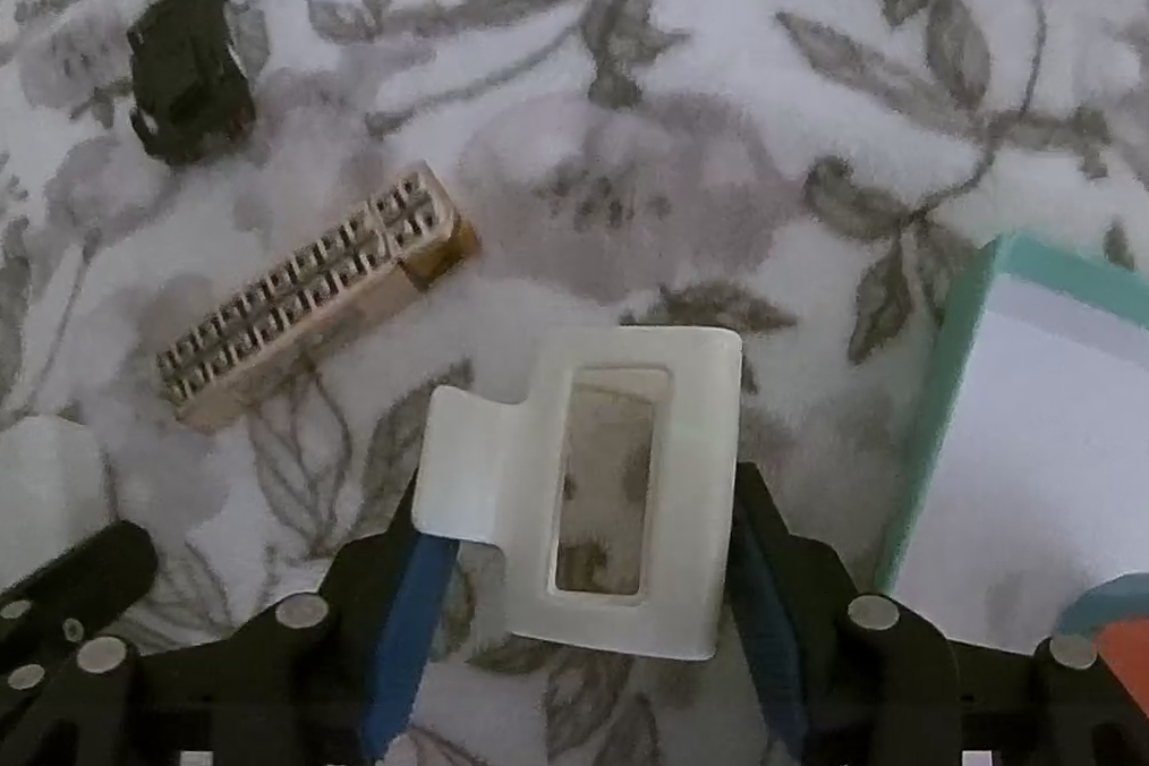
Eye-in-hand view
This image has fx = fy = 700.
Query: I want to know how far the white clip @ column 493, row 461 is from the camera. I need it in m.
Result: 0.105 metres
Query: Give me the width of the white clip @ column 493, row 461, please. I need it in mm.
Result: 46 millimetres
